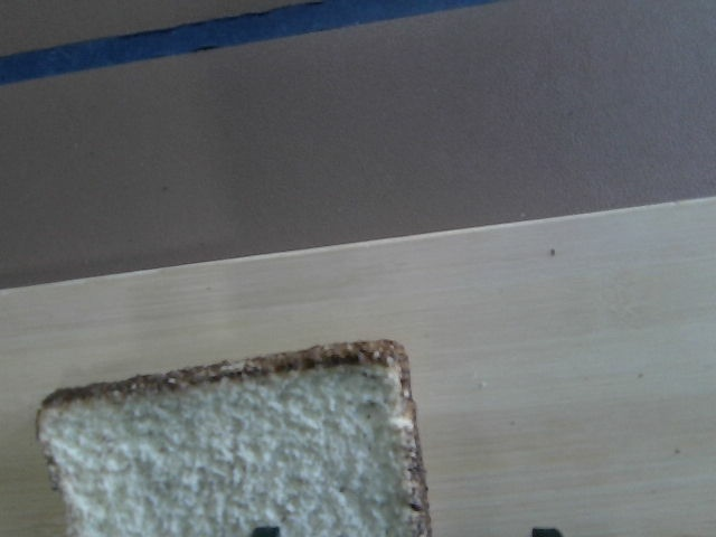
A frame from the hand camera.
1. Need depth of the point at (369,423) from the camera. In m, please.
0.145 metres.
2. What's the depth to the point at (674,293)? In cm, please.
15.2 centimetres.
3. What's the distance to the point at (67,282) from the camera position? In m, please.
0.167 metres.
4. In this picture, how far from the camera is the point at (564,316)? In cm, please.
15.4 centimetres.
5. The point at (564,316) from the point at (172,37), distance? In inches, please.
6.2 inches.
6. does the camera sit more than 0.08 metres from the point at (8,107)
Yep.
